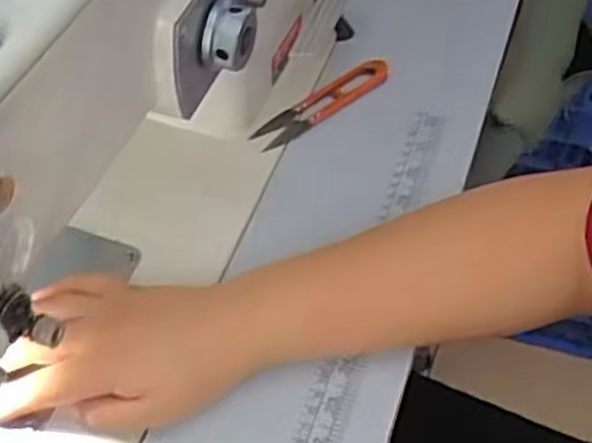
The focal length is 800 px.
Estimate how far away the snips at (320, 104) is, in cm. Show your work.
Edges: (251, 140), (383, 59)
True size ≈ 11.3 cm
Apparent size = √((383 - 251)² + (140 - 59)²) = 155 px
Distance = focal length × true size / apparent size = 800 × 11.3 / 155 = 58.3 cm
